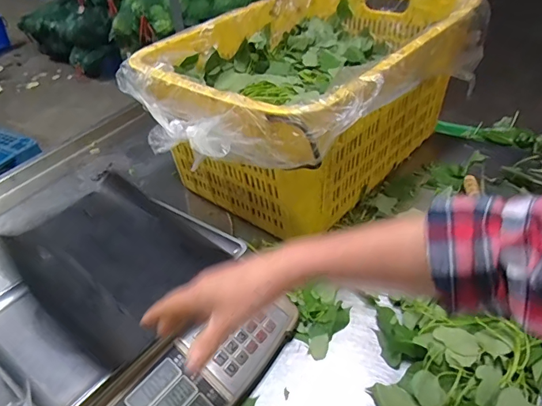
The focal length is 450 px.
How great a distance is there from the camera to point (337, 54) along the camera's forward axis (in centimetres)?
106.9

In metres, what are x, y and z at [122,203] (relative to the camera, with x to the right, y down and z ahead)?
(-0.257, 0.001, 0.760)

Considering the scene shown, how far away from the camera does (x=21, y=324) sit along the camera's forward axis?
592 millimetres

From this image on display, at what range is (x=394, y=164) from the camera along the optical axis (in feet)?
3.04

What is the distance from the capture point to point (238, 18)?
914 mm

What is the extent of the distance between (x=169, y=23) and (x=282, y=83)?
4.568ft

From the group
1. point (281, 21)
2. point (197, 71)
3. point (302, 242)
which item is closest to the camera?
point (302, 242)

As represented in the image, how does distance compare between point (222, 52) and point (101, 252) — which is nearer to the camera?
point (101, 252)

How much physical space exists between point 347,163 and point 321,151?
0.16 m

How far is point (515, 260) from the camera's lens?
32.7 cm

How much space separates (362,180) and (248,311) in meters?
0.52

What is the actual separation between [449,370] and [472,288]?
294mm

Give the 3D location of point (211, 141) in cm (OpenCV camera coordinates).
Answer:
(-8.6, -8.7, 63.5)

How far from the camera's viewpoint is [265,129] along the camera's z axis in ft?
1.98

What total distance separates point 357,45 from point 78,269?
2.590ft

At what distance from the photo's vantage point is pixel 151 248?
0.66 meters

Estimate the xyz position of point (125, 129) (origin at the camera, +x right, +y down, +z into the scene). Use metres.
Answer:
(-0.392, -0.198, 1.181)

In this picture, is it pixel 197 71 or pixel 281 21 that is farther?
pixel 281 21

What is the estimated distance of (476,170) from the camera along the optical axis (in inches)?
36.06

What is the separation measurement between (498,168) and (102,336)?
80.0 centimetres

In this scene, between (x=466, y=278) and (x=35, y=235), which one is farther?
(x=35, y=235)

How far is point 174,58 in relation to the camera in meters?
0.83

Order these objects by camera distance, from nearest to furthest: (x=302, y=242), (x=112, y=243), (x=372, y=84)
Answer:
(x=302, y=242) < (x=372, y=84) < (x=112, y=243)
